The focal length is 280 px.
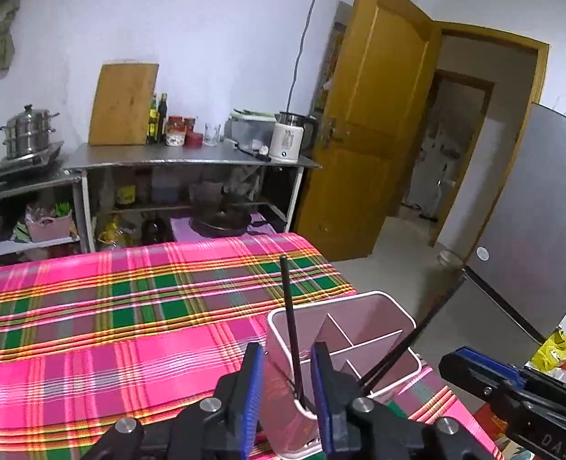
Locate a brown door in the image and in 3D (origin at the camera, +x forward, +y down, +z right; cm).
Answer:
(375, 119), at (157.6, -69.9, 55.5)

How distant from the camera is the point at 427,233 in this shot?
3.208 metres

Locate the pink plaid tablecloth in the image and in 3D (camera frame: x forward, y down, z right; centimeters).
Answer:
[87,348], at (28.5, 14.4, -26.6)

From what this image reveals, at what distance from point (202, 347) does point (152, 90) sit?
4.450 ft

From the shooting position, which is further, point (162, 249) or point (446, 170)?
point (446, 170)

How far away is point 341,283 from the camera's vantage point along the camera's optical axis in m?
0.542

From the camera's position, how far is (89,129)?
1151 millimetres

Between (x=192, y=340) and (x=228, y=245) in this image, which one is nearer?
(x=192, y=340)

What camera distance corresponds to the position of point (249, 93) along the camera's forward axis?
152.3 centimetres

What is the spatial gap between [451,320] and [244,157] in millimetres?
1188

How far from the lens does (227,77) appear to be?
1.415m

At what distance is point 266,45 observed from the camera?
1.405 m

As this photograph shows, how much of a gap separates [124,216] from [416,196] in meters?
3.507

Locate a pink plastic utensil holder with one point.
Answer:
(377, 325)

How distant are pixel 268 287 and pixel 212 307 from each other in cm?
11.4

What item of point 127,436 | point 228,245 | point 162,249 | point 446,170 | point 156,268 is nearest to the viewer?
point 127,436

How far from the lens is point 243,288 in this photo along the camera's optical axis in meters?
0.473

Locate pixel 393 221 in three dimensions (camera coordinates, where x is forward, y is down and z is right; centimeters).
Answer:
(321.7, -13.4, 133.1)

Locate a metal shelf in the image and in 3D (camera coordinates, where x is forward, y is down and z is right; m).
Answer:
(183, 157), at (1.118, -0.317, -0.417)

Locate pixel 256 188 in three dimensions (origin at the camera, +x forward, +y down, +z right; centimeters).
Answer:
(164.6, -24.9, -15.4)

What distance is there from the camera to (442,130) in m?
3.253
